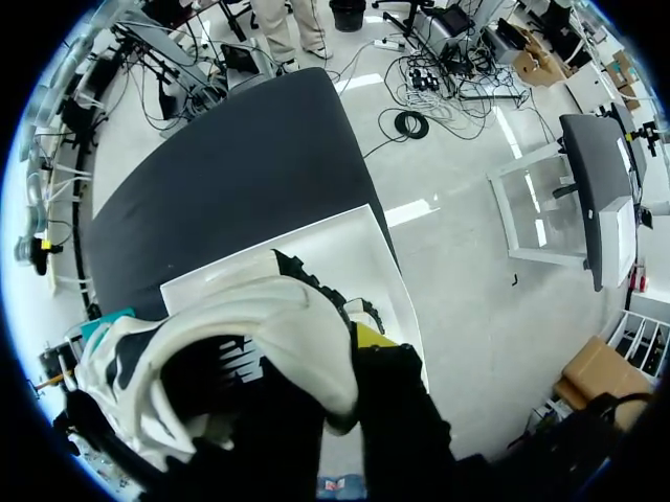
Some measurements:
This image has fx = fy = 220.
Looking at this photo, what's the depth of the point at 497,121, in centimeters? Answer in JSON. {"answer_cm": 109.0}
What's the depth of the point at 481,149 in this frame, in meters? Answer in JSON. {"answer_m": 1.114}
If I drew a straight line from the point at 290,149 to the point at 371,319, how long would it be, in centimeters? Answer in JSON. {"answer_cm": 35.5}
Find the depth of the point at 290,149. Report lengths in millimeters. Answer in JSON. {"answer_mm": 406}
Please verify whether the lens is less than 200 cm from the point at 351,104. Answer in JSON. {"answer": true}
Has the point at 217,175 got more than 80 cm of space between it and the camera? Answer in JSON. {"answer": false}
